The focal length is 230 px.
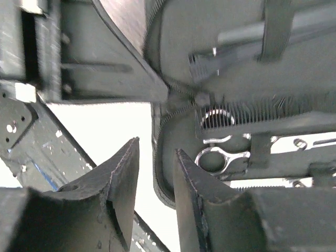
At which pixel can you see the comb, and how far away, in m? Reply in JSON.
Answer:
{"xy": [258, 110], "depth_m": 0.195}

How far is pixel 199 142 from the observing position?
0.210 meters

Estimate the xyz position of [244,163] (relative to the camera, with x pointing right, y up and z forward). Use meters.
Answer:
(0.068, -0.034, 0.206)

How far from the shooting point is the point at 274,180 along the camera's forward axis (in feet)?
0.662

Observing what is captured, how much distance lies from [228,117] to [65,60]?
0.443 feet

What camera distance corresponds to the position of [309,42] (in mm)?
179

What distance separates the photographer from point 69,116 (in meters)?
0.260

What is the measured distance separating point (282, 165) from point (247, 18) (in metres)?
0.126

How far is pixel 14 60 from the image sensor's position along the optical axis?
0.364 feet

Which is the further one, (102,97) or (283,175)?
(283,175)

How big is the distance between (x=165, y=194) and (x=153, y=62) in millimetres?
129

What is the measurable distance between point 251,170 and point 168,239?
0.118 metres

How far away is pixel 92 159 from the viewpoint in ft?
0.848

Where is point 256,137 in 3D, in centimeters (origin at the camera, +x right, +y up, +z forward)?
(7.6, -1.0, 19.9)

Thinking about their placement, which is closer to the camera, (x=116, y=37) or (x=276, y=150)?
(x=116, y=37)

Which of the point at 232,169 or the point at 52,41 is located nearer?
the point at 52,41

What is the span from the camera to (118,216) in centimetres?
9.4

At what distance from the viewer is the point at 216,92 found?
0.655ft
